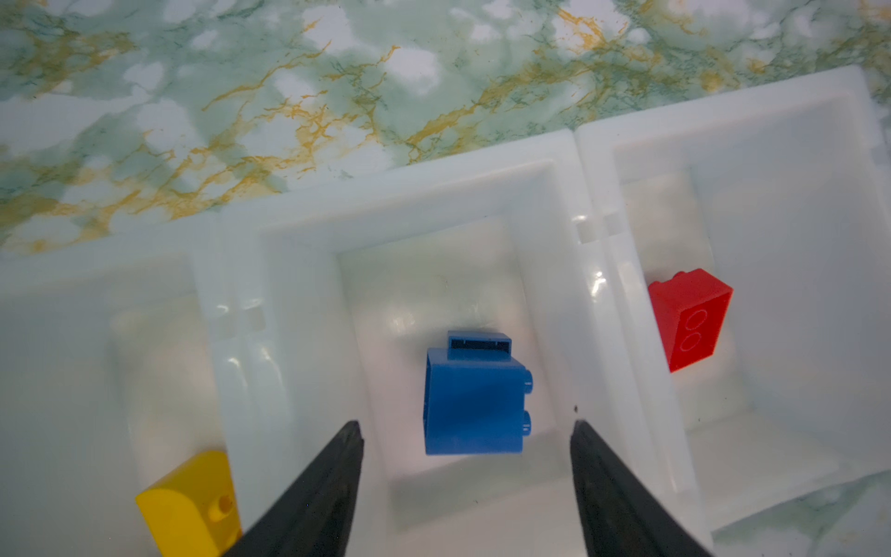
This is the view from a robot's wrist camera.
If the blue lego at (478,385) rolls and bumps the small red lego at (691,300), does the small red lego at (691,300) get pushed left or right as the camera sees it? right
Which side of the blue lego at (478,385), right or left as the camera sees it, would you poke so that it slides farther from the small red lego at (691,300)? right
